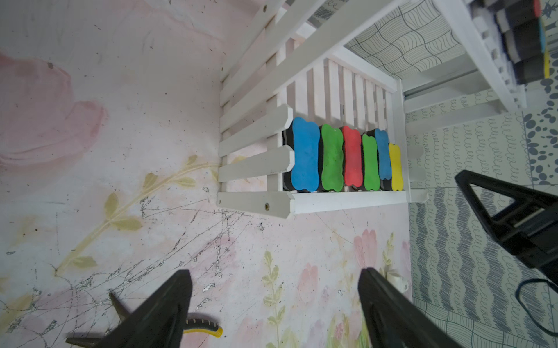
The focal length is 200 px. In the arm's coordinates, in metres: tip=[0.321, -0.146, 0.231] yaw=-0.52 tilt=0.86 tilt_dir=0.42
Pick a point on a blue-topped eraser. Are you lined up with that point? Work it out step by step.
Blue-topped eraser: at (380, 134)
Spot straight below the gripper: (187, 234)
Error right in the image ≈ 0.226 m
Error up in the image ≈ 0.134 m
Image right, in the arm's axes = (cos(yaw), sin(yaw)) = (cos(-0.52), sin(-0.52)) = (0.868, -0.497)
Image up, in the arm's axes = (-sin(yaw), cos(yaw)) = (0.497, 0.868)
Move = error right × image right + error up × image up = 0.226 × (0.868, -0.497) + 0.134 × (0.497, 0.868) = (0.263, 0.004) m
Target = tip + move = (0.321, -0.146) + (0.263, 0.004) = (0.584, -0.142) m
Length of the move = √(0.263² + 0.004²) = 0.263 m
Lined up (within 0.02 m)? 0.263 ≥ 0.02, so no
